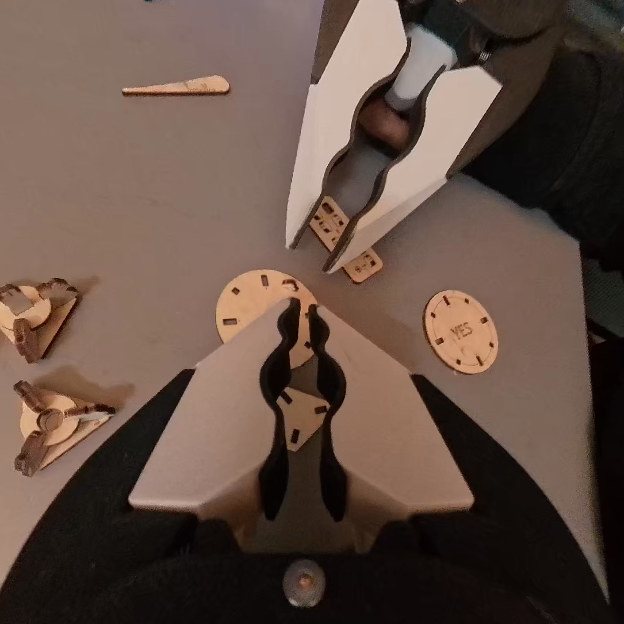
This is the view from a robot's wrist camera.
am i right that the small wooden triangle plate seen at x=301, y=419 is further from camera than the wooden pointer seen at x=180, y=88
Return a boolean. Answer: false
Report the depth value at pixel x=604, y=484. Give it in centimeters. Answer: 20.3 cm
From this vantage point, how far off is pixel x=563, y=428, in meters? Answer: 0.215 m
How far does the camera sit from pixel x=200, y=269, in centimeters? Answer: 17.3 cm
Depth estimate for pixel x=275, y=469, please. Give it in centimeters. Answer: 6.8 cm
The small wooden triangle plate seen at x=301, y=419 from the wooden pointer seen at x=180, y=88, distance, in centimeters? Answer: 19.1 cm
